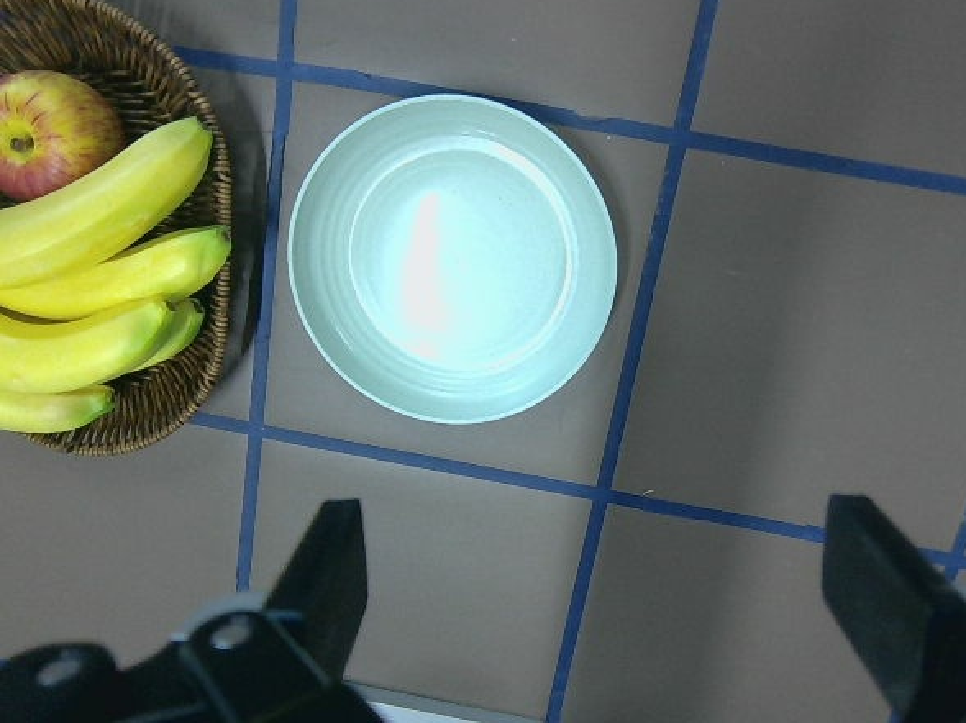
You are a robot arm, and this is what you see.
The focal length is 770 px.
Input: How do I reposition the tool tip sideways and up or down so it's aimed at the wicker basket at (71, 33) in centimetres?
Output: Left 28.7 cm, up 14.6 cm.
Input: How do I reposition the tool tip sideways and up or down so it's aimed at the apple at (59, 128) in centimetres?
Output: Left 27.2 cm, up 9.1 cm.
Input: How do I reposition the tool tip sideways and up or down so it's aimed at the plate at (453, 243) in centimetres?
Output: Left 7.0 cm, up 2.4 cm.
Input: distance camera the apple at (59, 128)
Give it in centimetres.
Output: 40.6 cm.
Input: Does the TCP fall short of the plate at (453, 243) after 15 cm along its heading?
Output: Yes.
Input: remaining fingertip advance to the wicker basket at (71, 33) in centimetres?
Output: 31.0 cm.
